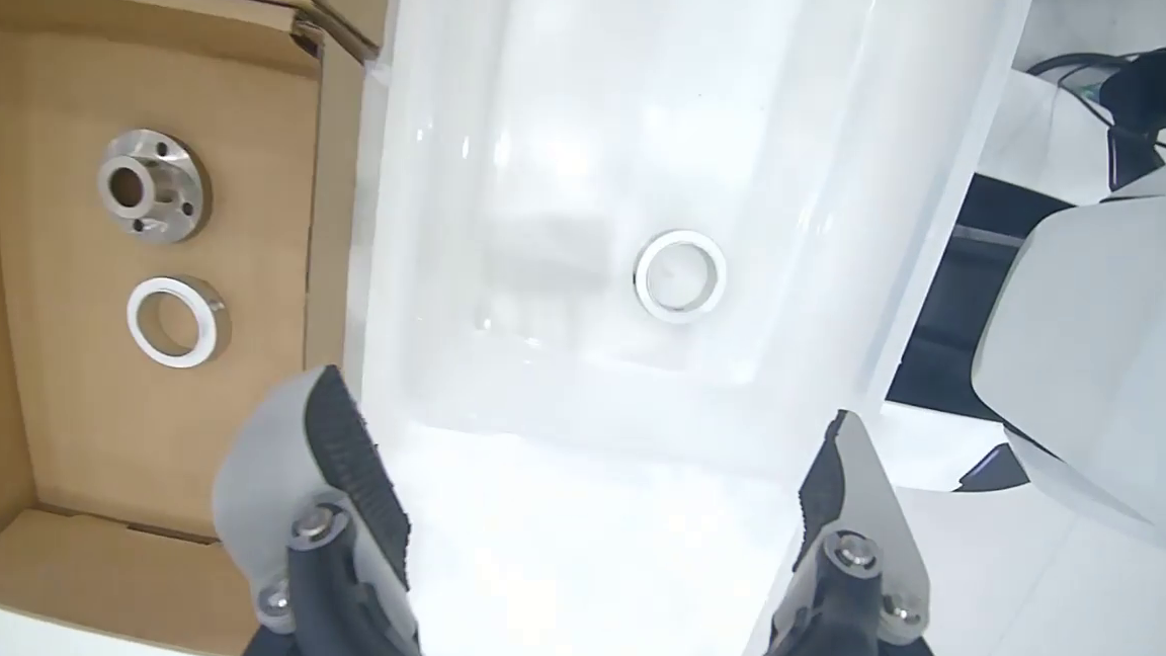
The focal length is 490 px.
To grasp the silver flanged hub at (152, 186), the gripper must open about 4.8 centimeters.
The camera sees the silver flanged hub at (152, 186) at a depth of 21.9 centimeters.
